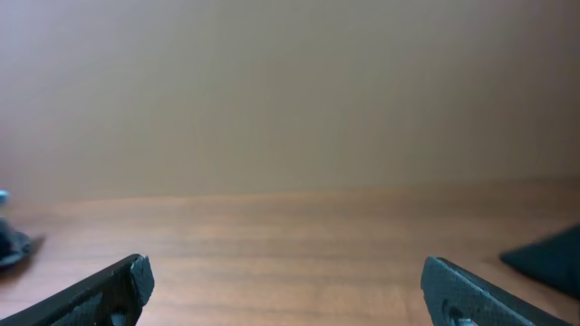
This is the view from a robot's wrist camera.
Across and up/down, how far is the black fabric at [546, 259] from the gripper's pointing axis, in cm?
Right: 31.1 cm, then down: 18.1 cm
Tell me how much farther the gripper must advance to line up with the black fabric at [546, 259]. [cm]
20.0 cm
